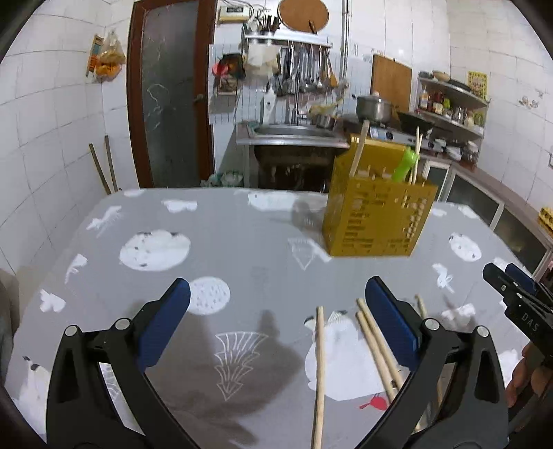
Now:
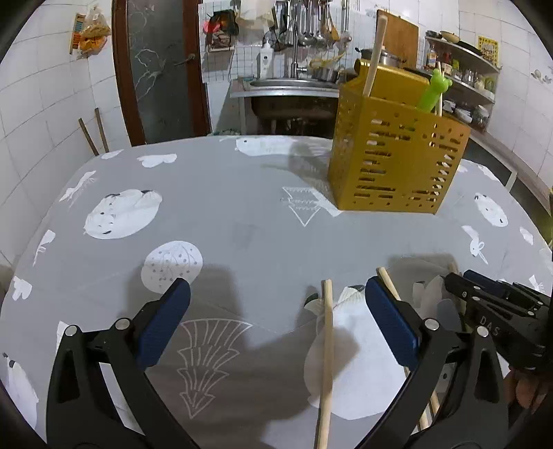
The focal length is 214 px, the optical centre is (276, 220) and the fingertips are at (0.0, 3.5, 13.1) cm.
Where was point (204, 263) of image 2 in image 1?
[231, 294]
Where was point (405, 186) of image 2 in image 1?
[381, 237]
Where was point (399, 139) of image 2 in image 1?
[376, 203]
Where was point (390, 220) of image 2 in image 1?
[369, 263]
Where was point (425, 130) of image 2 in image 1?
[397, 196]
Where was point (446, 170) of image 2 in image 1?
[414, 224]
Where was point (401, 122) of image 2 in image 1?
[378, 191]
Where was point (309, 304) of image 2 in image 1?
[307, 322]
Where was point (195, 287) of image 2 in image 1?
[225, 310]
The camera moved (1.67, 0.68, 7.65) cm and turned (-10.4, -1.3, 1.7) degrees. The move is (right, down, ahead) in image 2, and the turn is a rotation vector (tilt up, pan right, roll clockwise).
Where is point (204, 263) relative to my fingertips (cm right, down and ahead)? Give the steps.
In image 1: (231, 294)
Lens distortion: small
Corrected for the turn = (231, 294) rotated by (10.4, 1.3, -1.7) degrees = (239, 254)
Parallax in x = 239 − 204 = 35 px
Pixels from centre = 239 − 276 = -37 px
Depth = (focal length × move right − pixels from centre × move ahead) / parallax = (214 × 1.67 − (-37) × 7.65) / 35 = (357.38 − (-283.05)) / 35 = 640.43 / 35 = 18.3 cm
Right of the camera ≈ -6.5 cm
Down from the camera ≈ 3.9 cm
Offset = (right, down, depth) − fingertips = (-6.5, 3.9, 18.3) − (0.0, 3.5, 13.1) = (-6.5, 0.4, 5.2) cm
Would the fingertips close on that exact spot? no
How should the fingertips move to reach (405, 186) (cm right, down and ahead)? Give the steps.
In image 1: (381, 237)
Lens distortion: too large to triangulate
Estimated depth ≈ 20.7 cm
Right of the camera ≈ 14.4 cm
Down from the camera ≈ -3.8 cm
Offset = (right, down, depth) − fingertips = (14.4, -3.8, 20.7) − (0.0, 3.5, 13.1) = (14.4, -7.3, 7.6) cm
Would the fingertips close on that exact spot? no
